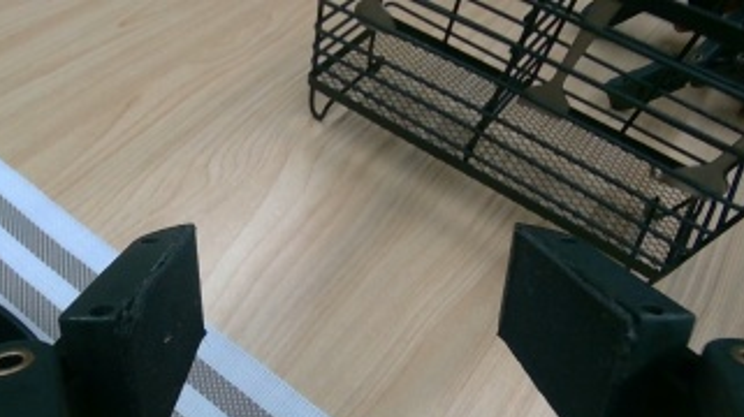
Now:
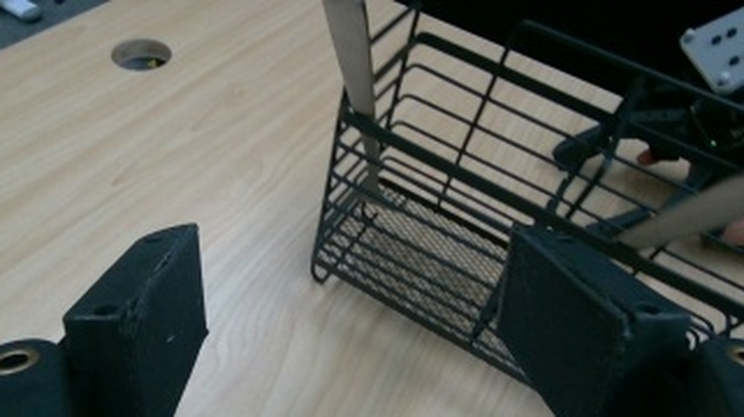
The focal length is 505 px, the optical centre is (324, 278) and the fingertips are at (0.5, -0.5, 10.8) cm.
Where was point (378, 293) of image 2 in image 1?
[387, 120]
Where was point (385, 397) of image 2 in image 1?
[375, 221]
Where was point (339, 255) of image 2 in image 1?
[338, 92]
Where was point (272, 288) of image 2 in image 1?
[269, 121]
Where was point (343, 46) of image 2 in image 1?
out of view
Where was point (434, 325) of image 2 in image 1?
[445, 152]
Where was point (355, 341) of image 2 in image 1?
[350, 171]
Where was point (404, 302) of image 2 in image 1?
[413, 129]
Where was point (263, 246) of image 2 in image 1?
[264, 85]
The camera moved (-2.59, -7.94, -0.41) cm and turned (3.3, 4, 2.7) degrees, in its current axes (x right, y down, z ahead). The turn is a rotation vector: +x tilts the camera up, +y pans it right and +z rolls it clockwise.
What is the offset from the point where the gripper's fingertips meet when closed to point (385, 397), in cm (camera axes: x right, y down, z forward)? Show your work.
In image 1: (375, 221)
Lens distortion: small
With the camera's turn undone = (375, 221) rotated by (-3.3, -4, -2.7) degrees = (337, 249)
Parallax in y = 249 - 397 = -148 px
Pixels from centre = 249 - 278 = -29 px
Depth = (focal length * move down - pixels from centre * move ahead) / parallax = (505 * (-7.94) - (-29) * (-0.41)) / (-148) = (-4009.7 - 11.89) / (-148) = -4021.59 / (-148) = 27.2 cm
Right of the camera = (x - centre x) * depth / focal length = (385 - 324) * 27.2 / 505 = 3.3 cm
Down from the camera = (y - centre y) * depth / focal length = (397 - 278) * 27.2 / 505 = 6.4 cm
From the fingertips = (right, down, depth) - fingertips = (3.3, 6.4, 27.2) - (0.5, -0.5, 10.8) = (2.8, 6.9, 16.4) cm
Would closing now pinch that exact spot? no
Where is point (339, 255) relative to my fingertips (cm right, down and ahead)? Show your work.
In image 1: (338, 92)
Lens distortion: small
With the camera's turn undone = (338, 92) rotated by (-3.3, -4, -2.7) degrees = (295, 125)
Parallax in y = 125 - 255 = -130 px
Pixels from centre = 125 - 278 = -153 px
Depth = (focal length * move down - pixels from centre * move ahead) / parallax = (505 * (-7.94) - (-153) * (-0.41)) / (-130) = (-4009.7 - 62.73) / (-130) = -4072.43 / (-130) = 31.3 cm
Right of the camera = (x - centre x) * depth / focal length = (339 - 324) * 31.3 / 505 = 0.9 cm
Down from the camera = (y - centre y) * depth / focal length = (255 - 278) * 31.3 / 505 = -1.4 cm
From the fingertips = (right, down, depth) - fingertips = (0.9, -1.4, 31.3) - (0.5, -0.5, 10.8) = (0.4, -0.9, 20.5) cm
Would closing now pinch that exact spot? no
